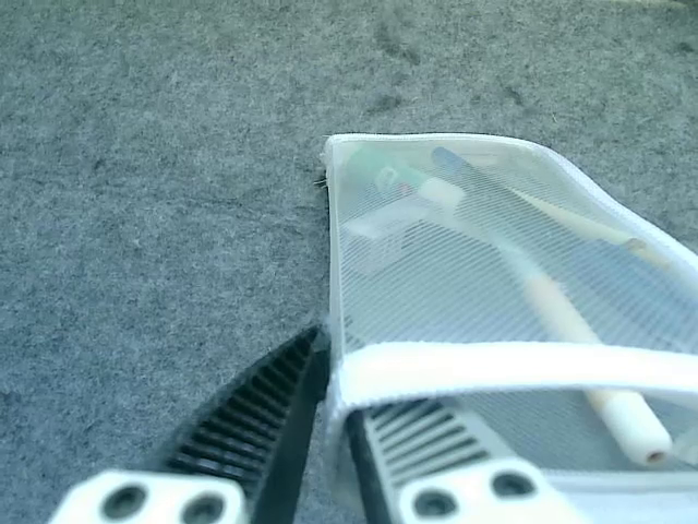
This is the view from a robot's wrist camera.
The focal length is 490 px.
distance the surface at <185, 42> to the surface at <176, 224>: 12.0 cm.
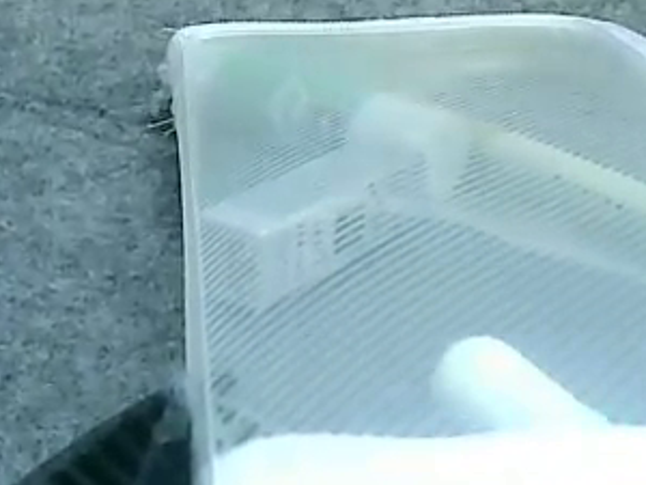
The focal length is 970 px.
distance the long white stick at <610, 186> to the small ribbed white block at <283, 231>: 8.6 cm.
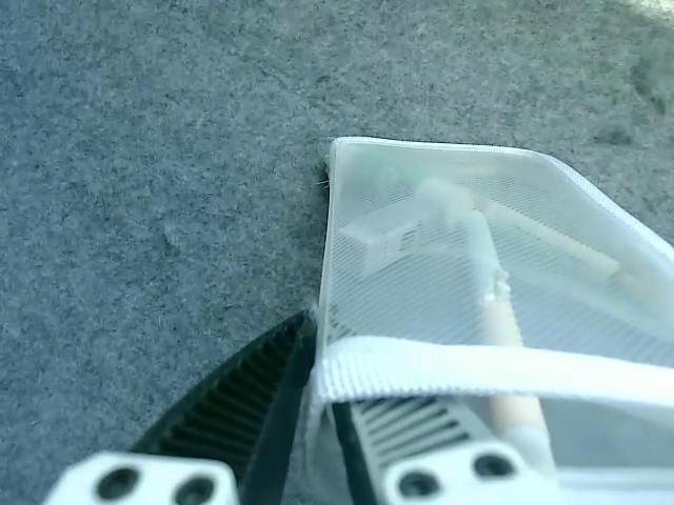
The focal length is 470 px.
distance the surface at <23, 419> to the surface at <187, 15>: 26.1 cm.
